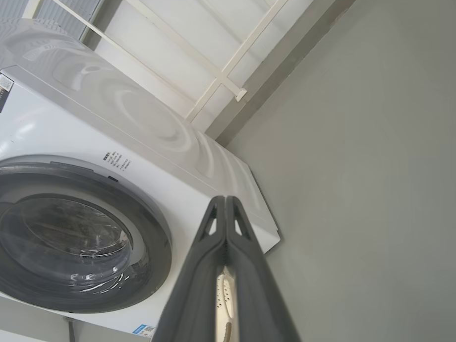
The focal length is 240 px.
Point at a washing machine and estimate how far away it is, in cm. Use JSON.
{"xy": [62, 177], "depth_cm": 41.3}
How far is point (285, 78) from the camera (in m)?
1.159
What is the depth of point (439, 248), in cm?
36.6
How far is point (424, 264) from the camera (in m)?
0.372
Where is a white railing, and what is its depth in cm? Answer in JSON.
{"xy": [172, 36], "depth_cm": 97.3}
